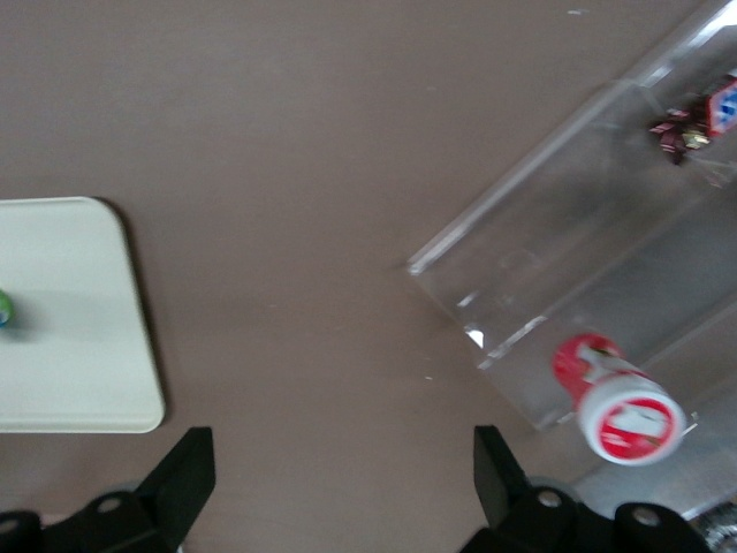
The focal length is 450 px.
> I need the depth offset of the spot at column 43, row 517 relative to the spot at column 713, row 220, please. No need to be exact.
7 inches
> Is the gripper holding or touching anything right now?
No, the black gripper fingers are open with nothing between them.
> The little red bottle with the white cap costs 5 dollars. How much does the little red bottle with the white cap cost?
It costs 5 dollars.
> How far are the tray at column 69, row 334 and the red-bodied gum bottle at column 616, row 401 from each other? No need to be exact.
21 inches
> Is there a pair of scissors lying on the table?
No, there isn't
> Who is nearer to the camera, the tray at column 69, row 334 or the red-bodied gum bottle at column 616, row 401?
the red-bodied gum bottle
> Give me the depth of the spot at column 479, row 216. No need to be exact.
16 inches
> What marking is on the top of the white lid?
A red and white round label
